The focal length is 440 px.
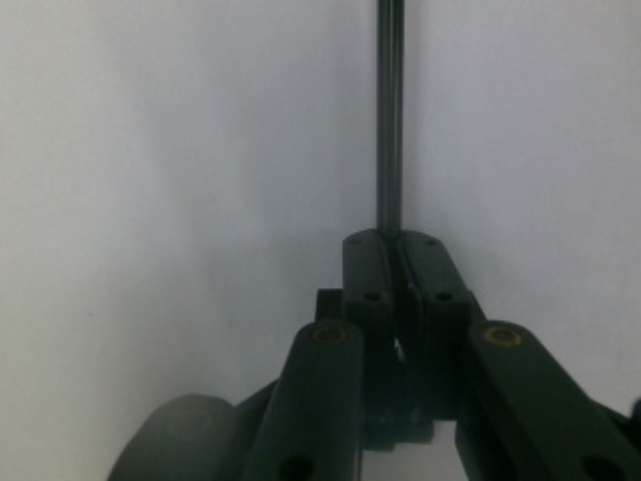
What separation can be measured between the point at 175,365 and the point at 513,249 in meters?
0.095

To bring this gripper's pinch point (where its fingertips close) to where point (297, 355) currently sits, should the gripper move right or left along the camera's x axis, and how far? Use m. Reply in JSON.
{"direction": "left", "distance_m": 0.020}

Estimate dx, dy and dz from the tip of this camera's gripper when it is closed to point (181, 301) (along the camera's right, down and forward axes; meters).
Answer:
(-0.054, 0.010, 0.008)

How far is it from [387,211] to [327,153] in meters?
0.021

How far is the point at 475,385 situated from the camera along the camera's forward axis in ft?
0.202

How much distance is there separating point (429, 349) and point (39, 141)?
0.112 m

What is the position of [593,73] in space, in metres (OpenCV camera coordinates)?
(0.062, -0.038, 0.093)

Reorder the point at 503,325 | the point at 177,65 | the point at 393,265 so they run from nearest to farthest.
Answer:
the point at 503,325 → the point at 393,265 → the point at 177,65

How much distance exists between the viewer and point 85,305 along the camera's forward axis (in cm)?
12.4

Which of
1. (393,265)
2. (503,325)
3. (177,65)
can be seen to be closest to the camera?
(503,325)

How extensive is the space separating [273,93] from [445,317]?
6.9 centimetres

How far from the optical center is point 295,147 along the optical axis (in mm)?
107

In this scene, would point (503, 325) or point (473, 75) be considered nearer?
point (503, 325)

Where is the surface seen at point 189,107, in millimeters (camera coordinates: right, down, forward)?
(-32, -33, 110)

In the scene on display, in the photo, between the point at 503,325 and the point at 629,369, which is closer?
the point at 503,325

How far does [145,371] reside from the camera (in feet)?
0.409

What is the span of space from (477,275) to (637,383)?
0.159 ft

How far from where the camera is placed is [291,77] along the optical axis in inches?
4.13

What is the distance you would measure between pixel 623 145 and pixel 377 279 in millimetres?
69

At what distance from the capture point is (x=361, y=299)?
2.78 inches

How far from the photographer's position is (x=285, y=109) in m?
0.106

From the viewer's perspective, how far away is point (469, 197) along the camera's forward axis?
10.2 cm

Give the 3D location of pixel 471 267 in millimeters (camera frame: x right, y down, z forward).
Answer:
(37, 7, 105)

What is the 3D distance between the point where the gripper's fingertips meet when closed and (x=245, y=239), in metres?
0.036

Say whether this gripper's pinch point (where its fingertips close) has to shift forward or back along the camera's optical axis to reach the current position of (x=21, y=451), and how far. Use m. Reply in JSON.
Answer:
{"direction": "forward", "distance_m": 0.025}

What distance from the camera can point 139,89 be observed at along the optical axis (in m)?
0.112

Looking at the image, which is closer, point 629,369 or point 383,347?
point 383,347
